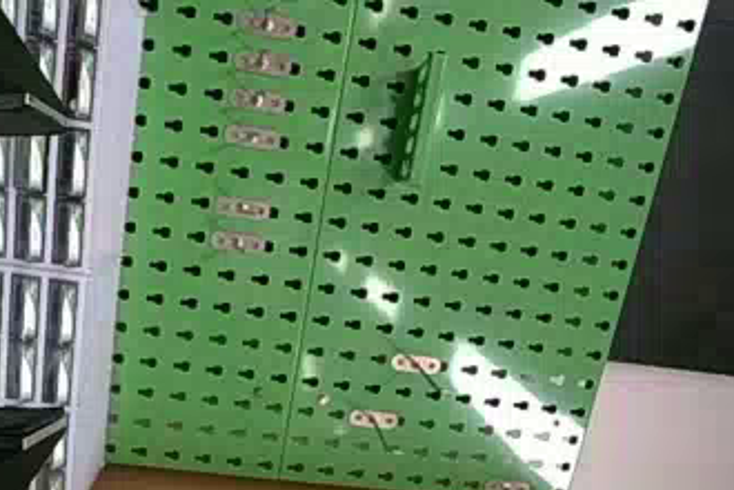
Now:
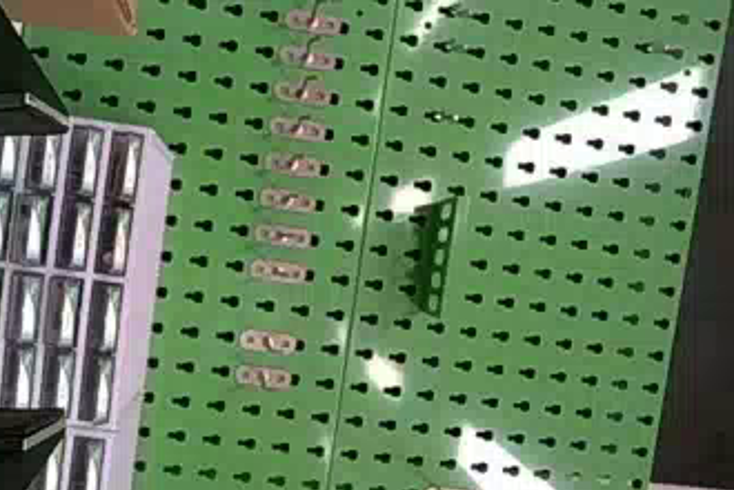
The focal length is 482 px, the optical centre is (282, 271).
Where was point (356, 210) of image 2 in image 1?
[332, 75]
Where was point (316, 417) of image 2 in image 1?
[289, 284]
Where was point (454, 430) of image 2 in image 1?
[423, 301]
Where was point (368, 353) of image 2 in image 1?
[341, 221]
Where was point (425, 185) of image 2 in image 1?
[405, 50]
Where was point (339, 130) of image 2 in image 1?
out of view
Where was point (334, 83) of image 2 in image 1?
out of view
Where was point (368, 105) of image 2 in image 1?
out of view
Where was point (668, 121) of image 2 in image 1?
out of view
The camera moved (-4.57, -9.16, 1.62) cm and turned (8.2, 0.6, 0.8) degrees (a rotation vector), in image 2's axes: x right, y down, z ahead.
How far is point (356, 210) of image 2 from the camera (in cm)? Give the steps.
Match in image 1: (332, 75)
Lens distortion: small
Without the rotation = (332, 75) rotated by (-8.2, -0.6, -0.8) degrees = (323, 151)
Disparity in y = 151 - 210 = -59 px
Pixels from centre = 151 - 271 = -120 px
Depth = (focal length * move down - pixels from centre * move ahead) / disparity = (482 * (-9.16) - (-120) * 1.62) / (-59) = (-4415.12 - (-194.4)) / (-59) = -4220.72 / (-59) = 71.5 cm
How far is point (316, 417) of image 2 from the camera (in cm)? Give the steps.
Match in image 1: (289, 284)
Lens distortion: small
Without the rotation = (289, 284) rotated by (-8.2, -0.6, -0.8) degrees = (285, 354)
Disparity in y = 354 - 417 = -63 px
Pixels from centre = 354 - 271 = 83 px
Depth = (focal length * move down - pixels from centre * move ahead) / disparity = (482 * (-9.16) - 83 * 1.62) / (-63) = (-4415.12 - 134.46) / (-63) = -4549.58 / (-63) = 72.2 cm
